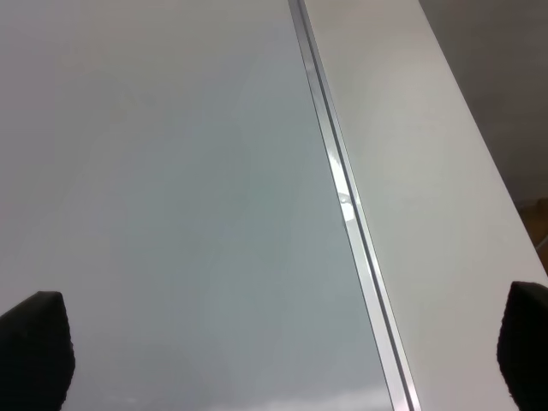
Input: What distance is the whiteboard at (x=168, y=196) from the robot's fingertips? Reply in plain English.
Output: The whiteboard at (x=168, y=196) is located 0.349 m from the end effector's fingertips.
